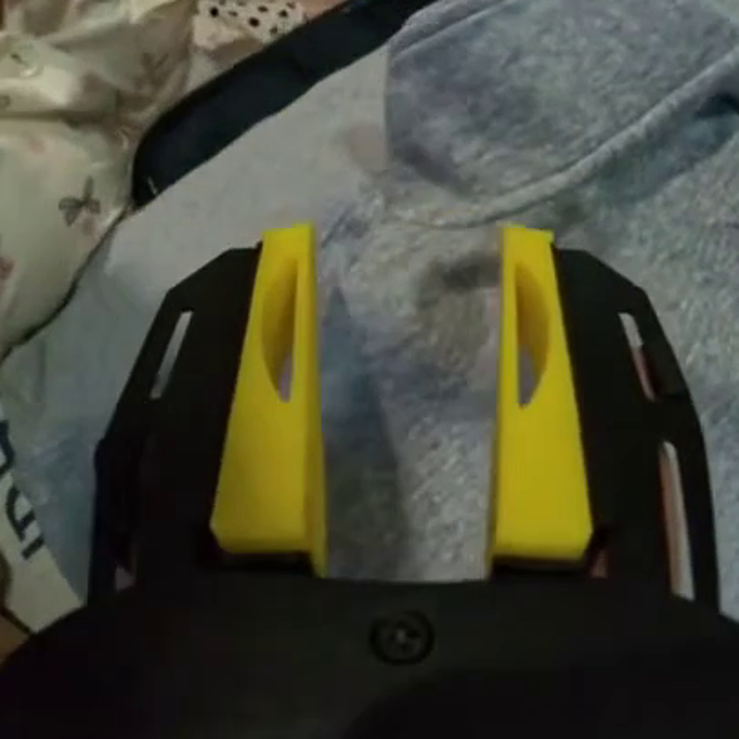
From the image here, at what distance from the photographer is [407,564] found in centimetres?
24.5

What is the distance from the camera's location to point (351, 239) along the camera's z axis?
27.3cm

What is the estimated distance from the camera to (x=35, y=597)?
29.1 cm

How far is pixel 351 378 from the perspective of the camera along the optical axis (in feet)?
0.853

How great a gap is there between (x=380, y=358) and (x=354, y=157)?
0.117 metres

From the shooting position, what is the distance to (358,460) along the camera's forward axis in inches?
9.96

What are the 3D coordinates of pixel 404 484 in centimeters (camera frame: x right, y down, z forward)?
(1.6, 5.6, 25.1)

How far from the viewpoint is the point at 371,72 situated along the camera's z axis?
0.968ft

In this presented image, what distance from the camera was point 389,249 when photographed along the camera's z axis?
10.64 inches

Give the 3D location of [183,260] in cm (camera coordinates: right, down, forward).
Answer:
(-10.6, -5.8, 27.9)

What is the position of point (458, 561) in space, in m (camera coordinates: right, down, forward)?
(0.041, 0.092, 0.241)

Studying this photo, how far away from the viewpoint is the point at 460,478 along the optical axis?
0.821ft

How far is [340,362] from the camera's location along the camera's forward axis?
26.1cm
